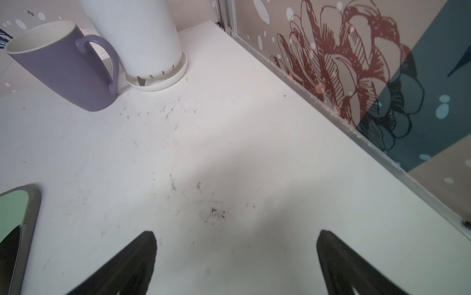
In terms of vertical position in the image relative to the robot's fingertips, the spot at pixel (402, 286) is further down.
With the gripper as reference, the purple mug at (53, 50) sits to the left.
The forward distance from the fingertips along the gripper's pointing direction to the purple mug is 16.3cm.
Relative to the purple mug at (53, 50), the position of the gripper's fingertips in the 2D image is lower.
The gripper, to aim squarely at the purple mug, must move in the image up.
